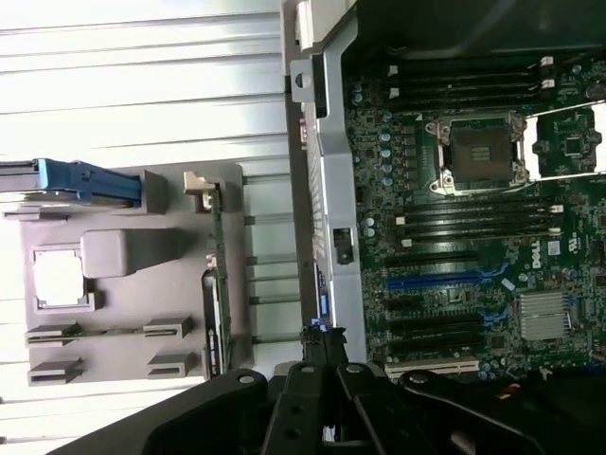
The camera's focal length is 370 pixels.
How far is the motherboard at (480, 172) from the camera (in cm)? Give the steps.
Actual span ≈ 30.5 cm
Edge pixels: (474, 59), (491, 379)
Span in the image = sqrt((491 - 474)^2 + (379 - 59)^2) = 320 px
Depth = focal length * actual span / span in the image = 370 * 30.5 / 320 = 35.3 cm
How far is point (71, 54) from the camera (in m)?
0.367
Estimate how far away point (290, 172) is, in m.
0.354
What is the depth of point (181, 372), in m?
0.343
